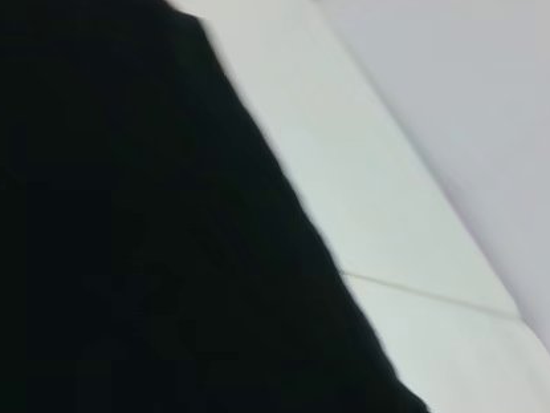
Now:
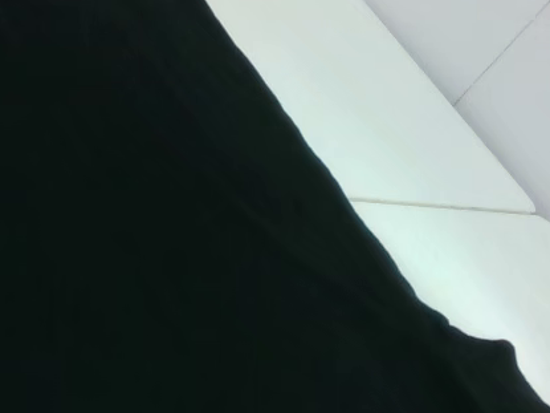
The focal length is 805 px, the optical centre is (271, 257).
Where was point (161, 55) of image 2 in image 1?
[179, 99]
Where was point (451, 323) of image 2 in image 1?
[430, 411]
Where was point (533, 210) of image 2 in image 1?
[517, 315]
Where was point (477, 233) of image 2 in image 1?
[463, 327]
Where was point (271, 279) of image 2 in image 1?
[259, 336]
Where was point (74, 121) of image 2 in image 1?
[86, 145]
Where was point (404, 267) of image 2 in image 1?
[390, 348]
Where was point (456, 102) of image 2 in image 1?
[451, 195]
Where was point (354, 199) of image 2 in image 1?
[348, 272]
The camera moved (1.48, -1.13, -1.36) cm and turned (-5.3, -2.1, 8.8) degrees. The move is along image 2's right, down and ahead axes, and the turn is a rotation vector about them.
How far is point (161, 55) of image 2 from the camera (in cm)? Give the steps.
In image 1: (179, 99)
Lens distortion: small
Corrected for the turn = (179, 99) rotated by (5.3, 2.1, -8.8) degrees = (178, 35)
Shift in y = 35 - 55 = -20 px
Pixels from centre = 35 - 257 = -222 px
Depth = (focal length · move down - pixels from centre · move ahead) / shift = (805 · (-1.13) - (-222) · (-1.36)) / (-20) = (-909.65 - 301.92) / (-20) = -1211.57 / (-20) = 60.6 cm
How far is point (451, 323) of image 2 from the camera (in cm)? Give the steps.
In image 1: (430, 411)
Lens distortion: small
Corrected for the turn = (430, 411) rotated by (5.3, 2.1, -8.8) degrees = (475, 308)
Shift in x = 475 - 451 = 24 px
Pixels from centre = 475 - 271 = 204 px
Depth = (focal length · move right - pixels from centre · move ahead) / shift = (805 · 1.48 - 204 · (-1.36)) / 24 = (1191.4 - (-277.44)) / 24 = 1468.84 / 24 = 61.2 cm
